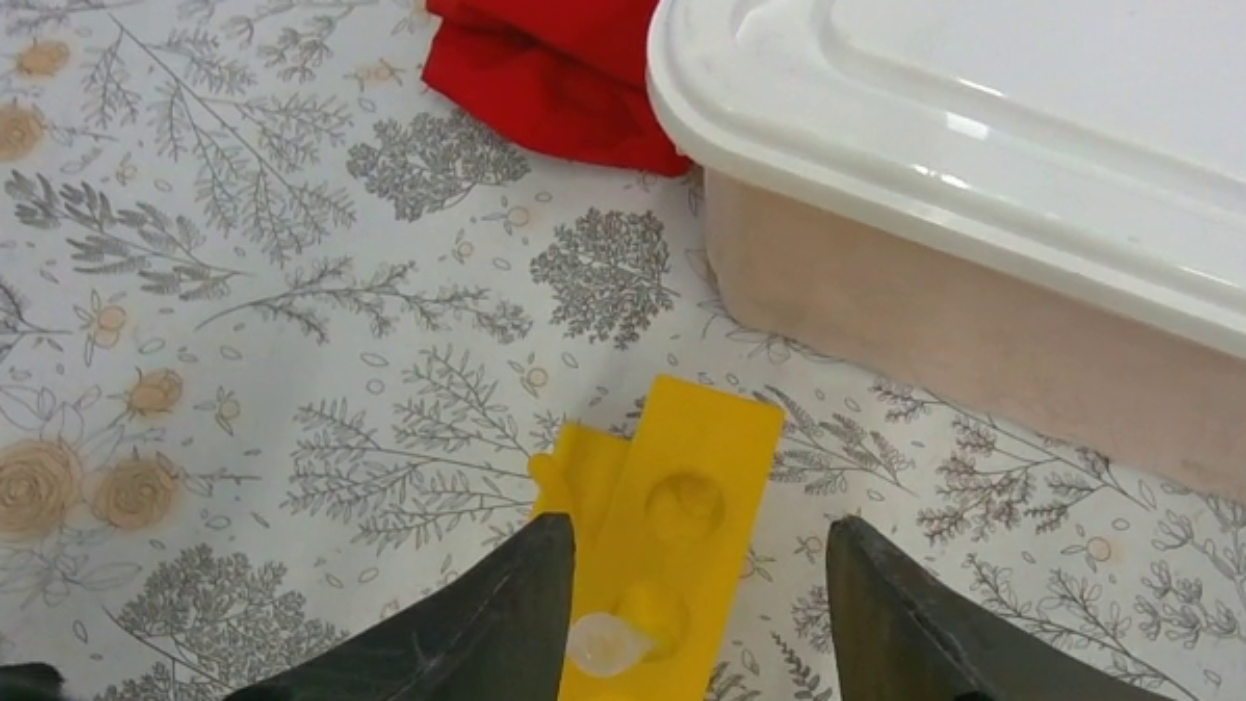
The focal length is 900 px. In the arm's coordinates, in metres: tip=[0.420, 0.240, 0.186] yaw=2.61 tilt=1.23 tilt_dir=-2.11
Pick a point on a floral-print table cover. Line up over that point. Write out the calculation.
Floral-print table cover: at (225, 313)
Going straight down, the gripper lands at: (690, 618)
Error right in the image ≈ -0.183 m
Error up in the image ≈ 0.130 m
Image right, in the arm's axes = (cos(yaw), sin(yaw)) = (cos(2.61), sin(2.61)) = (-0.862, 0.507)
Image up, in the arm's axes = (-sin(yaw), cos(yaw)) = (-0.507, -0.862)
Move = error right × image right + error up × image up = -0.183 × (-0.862, 0.507) + 0.130 × (-0.507, -0.862) = (0.092, -0.205) m
Goal = tip + move = (0.420, 0.240) + (0.092, -0.205) = (0.512, 0.035) m
Length of the move = √(0.092² + (-0.205)²) = 0.225 m
Lined up before the move (within 0.02 m)? 0.225 ≥ 0.02, so no
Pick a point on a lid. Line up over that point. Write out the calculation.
Lid: at (1211, 117)
Going straight down, the gripper lands at: (690, 618)
Error right in the image ≈ 0.124 m
Error up in the image ≈ 0.109 m
Image right, in the arm's axes = (cos(yaw), sin(yaw)) = (cos(2.61), sin(2.61)) = (-0.862, 0.507)
Image up, in the arm's axes = (-sin(yaw), cos(yaw)) = (-0.507, -0.862)
Move = error right × image right + error up × image up = 0.124 × (-0.862, 0.507) + 0.109 × (-0.507, -0.862) = (-0.162, -0.031) m
Goal = tip + move = (0.420, 0.240) + (-0.162, -0.031) = (0.258, 0.209) m
Length of the move = √((-0.162)² + (-0.031)²) = 0.165 m
Lined up before the move (within 0.02 m)? 0.165 ≥ 0.02, so no
